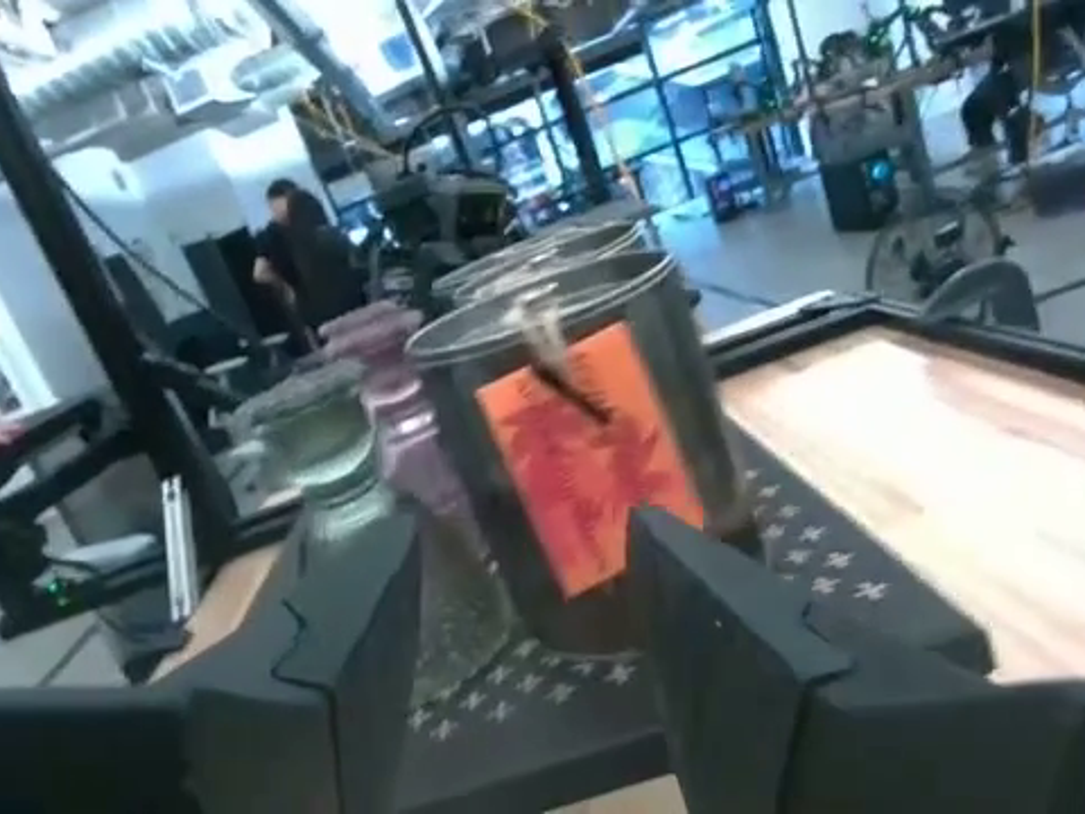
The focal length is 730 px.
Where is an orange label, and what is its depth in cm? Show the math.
Pixel: (591, 466)
Endpoints: (518, 494), (669, 427)
Span in pixels = √((669 − 518)² + (494 − 427)²) = 165 px
Real span ≈ 3.6 cm
Depth = focal length × real span / span in pixels = 730 × 3.6 / 165 = 15.9 cm
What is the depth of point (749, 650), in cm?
6.9
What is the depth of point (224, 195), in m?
4.88
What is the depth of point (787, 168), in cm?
520.6
